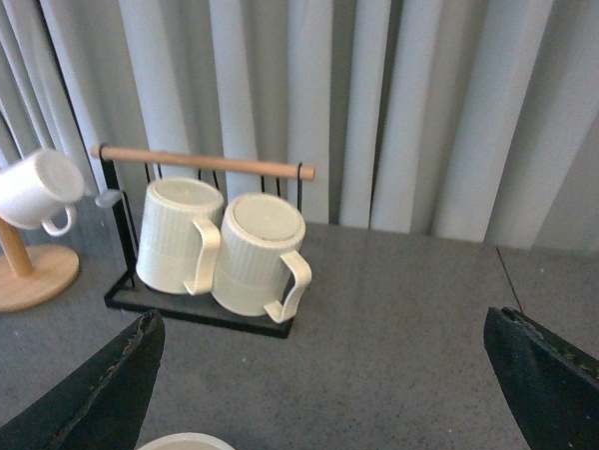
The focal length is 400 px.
the cup seen at (27, 191) L/R: Left
